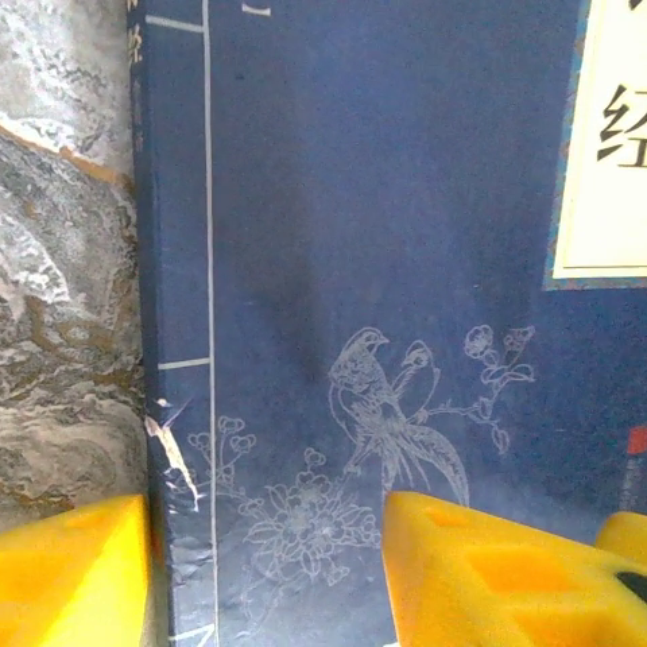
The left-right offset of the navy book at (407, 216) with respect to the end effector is 2.6 cm to the right.
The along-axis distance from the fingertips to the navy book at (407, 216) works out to 2.3 cm.
